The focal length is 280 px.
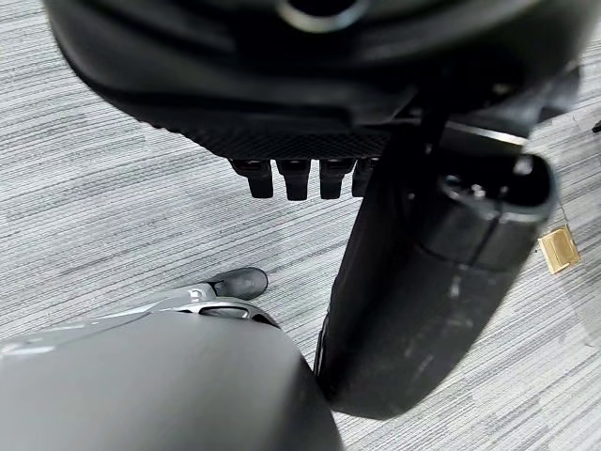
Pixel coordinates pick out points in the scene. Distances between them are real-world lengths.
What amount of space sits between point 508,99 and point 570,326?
1067mm

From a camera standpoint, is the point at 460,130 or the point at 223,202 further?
the point at 223,202

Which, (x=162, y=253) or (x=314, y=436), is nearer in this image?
(x=314, y=436)

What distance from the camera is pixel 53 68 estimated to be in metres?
0.536

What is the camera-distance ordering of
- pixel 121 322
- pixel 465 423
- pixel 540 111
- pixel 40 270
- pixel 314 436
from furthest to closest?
pixel 465 423 → pixel 40 270 → pixel 121 322 → pixel 314 436 → pixel 540 111

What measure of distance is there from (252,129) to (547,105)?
0.055 metres

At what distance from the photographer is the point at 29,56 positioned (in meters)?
0.527

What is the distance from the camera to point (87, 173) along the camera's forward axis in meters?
0.535

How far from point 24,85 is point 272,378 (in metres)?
0.763

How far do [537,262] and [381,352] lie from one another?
95.7cm

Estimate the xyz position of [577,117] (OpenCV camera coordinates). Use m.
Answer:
(0.839, -0.382, 0.899)

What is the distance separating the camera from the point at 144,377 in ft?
0.300

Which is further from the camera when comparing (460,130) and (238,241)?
(238,241)

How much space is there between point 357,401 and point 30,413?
0.282 feet

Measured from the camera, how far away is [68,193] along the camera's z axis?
1.722ft

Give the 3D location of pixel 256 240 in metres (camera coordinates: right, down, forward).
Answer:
(-0.124, 0.006, 0.599)

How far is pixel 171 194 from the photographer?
566mm

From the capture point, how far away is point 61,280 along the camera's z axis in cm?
51.2

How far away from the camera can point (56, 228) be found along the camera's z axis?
51.6 centimetres

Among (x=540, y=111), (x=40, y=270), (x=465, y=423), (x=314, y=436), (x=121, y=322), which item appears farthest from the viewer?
(x=465, y=423)

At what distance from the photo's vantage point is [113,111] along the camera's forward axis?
555mm

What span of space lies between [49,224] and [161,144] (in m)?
0.246

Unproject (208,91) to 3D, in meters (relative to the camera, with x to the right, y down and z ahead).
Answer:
(-0.020, -0.027, 0.052)
